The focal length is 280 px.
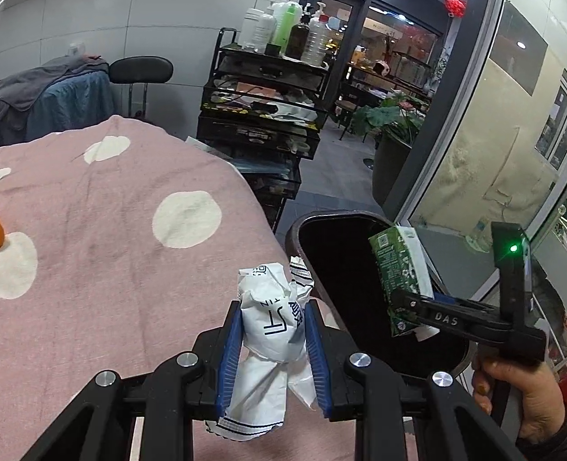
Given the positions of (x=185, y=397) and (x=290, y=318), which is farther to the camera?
(x=290, y=318)

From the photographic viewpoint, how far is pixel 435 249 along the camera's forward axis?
1.55 meters

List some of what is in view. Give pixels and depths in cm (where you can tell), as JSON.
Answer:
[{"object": "crumpled white paper wrapper", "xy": [269, 328], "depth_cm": 11.3}, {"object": "carton", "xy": [401, 279], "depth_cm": 27.7}, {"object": "black wire trolley", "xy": [260, 116]}, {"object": "black stool", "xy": [141, 69], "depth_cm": 95.6}, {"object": "pink dotted tablecloth", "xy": [95, 287], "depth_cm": 19.2}, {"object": "covered bed", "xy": [5, 111]}]

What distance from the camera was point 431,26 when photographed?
312.8cm

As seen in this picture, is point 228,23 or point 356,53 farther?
point 356,53

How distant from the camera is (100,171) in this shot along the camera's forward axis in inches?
10.17

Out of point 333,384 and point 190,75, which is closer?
point 333,384

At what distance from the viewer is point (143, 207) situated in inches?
9.43

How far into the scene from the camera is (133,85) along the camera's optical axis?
1032 millimetres

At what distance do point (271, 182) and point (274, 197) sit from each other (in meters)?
0.05

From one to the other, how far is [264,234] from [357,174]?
2.48 meters

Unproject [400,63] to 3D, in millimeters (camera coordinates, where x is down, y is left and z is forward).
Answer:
(-2702, -1913, 3582)

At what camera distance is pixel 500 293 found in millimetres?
168

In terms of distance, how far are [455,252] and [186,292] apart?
1.88 m

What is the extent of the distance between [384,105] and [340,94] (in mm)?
2030

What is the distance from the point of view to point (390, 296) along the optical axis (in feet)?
0.93

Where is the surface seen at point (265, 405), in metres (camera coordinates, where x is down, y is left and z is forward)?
(0.072, 0.007, 0.097)

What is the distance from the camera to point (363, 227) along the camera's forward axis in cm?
46.3
